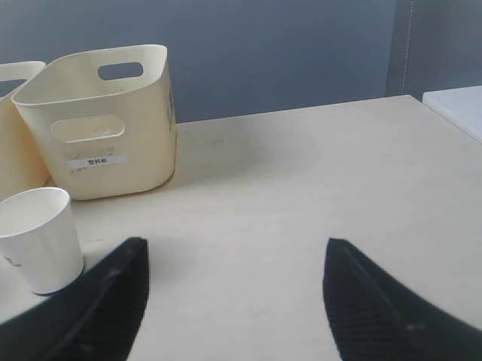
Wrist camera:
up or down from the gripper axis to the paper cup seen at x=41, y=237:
down
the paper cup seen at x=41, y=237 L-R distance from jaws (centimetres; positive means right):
-16.7
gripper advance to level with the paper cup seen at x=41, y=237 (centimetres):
17.9
